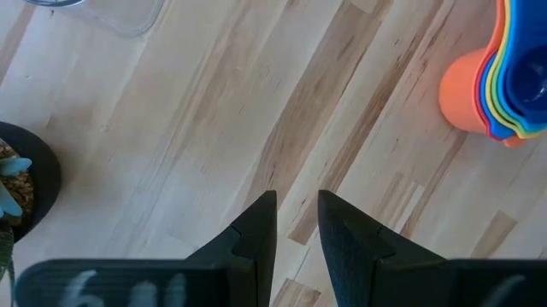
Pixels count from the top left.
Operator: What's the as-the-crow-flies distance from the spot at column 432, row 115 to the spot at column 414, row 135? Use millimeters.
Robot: 28 mm
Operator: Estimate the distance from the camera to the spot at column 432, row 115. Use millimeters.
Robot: 285 mm
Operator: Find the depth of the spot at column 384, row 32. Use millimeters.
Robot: 267 mm
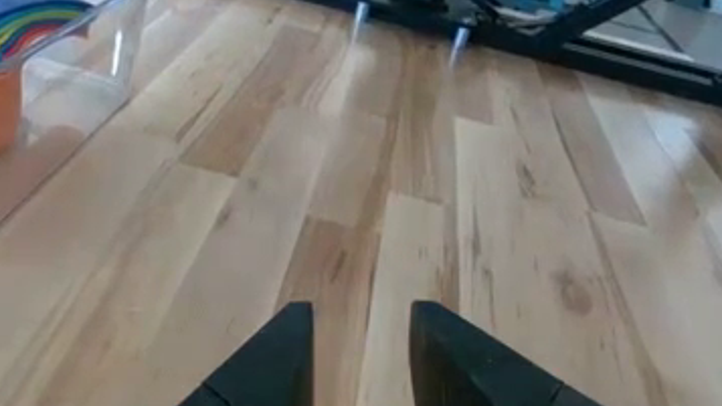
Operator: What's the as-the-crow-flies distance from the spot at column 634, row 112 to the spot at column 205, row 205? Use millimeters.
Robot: 466 mm
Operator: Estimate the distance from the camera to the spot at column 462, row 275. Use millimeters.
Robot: 357 mm
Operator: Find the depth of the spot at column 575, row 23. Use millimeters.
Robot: 708 mm
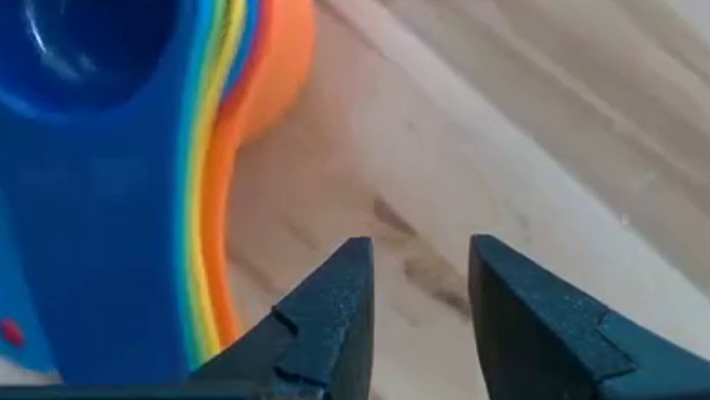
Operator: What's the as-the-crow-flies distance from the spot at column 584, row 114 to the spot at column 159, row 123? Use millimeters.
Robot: 119 mm
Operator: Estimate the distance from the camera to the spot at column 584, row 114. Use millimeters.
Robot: 171 mm
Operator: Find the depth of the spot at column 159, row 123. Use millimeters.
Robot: 121 mm
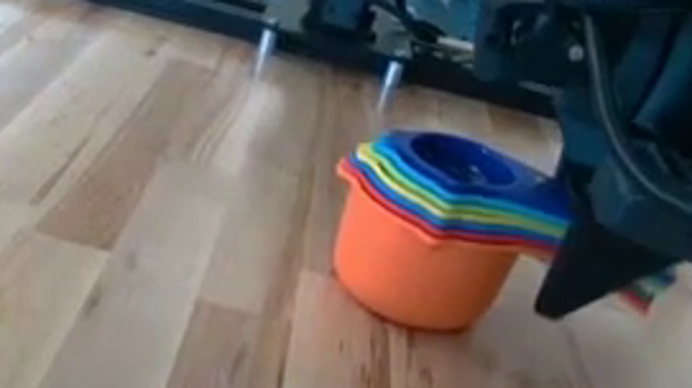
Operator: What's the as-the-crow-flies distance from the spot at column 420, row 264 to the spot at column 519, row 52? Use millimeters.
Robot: 97 mm
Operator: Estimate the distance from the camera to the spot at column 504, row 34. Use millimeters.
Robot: 328 mm
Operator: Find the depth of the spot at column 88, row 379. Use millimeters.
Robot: 293 mm
